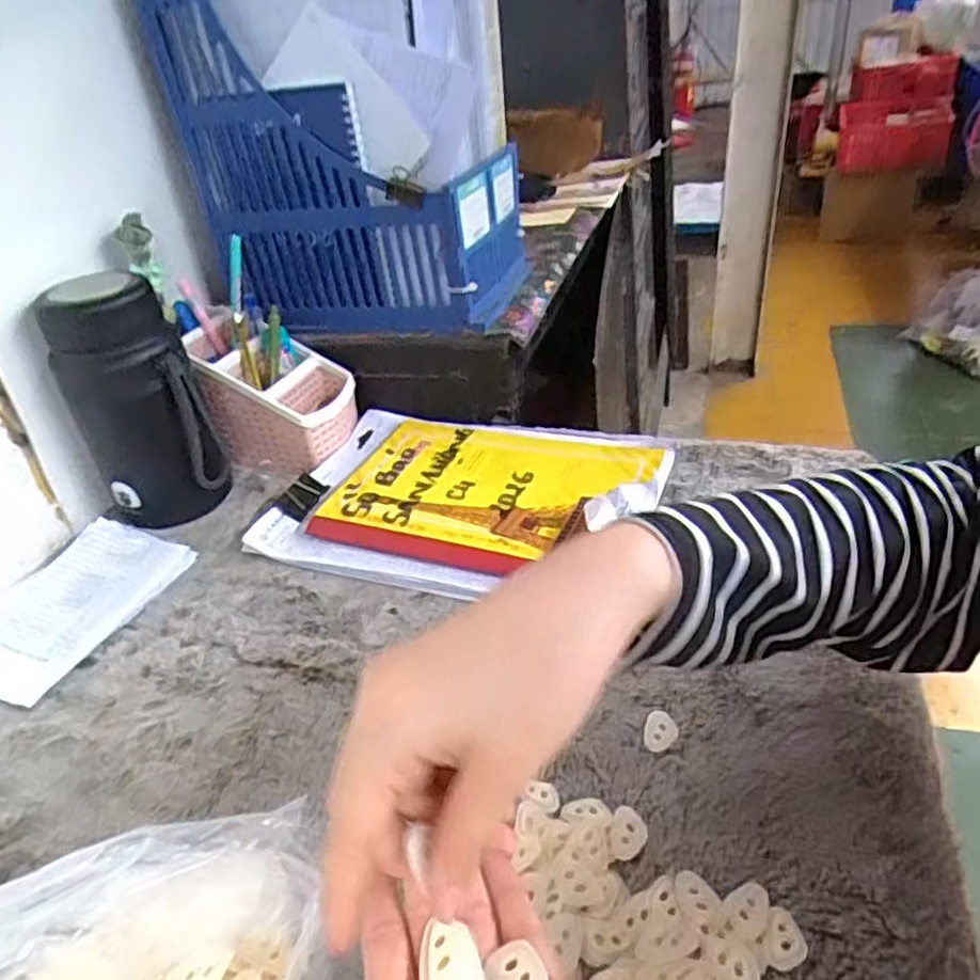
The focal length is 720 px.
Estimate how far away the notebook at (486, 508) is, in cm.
59.0
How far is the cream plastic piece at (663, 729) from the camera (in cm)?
39.2
